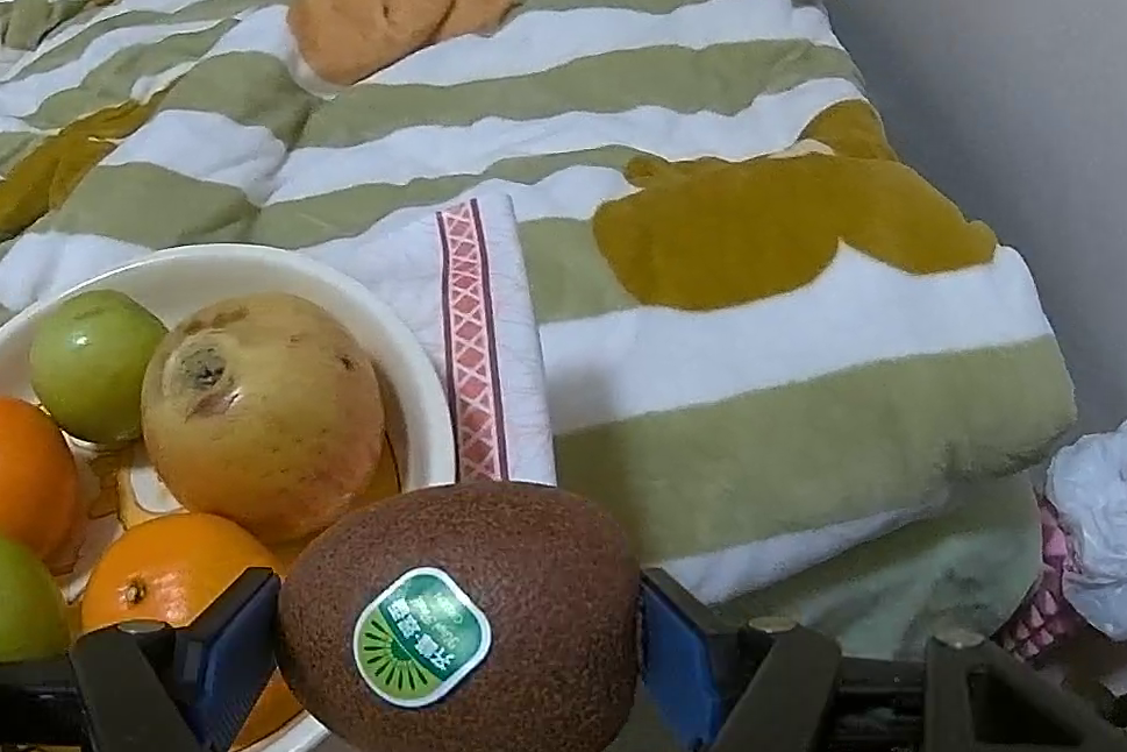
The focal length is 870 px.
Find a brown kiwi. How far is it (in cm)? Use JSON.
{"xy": [459, 631], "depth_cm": 11.1}
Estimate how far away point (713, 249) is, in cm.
44.2
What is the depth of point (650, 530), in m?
0.407
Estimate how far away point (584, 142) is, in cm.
62.6
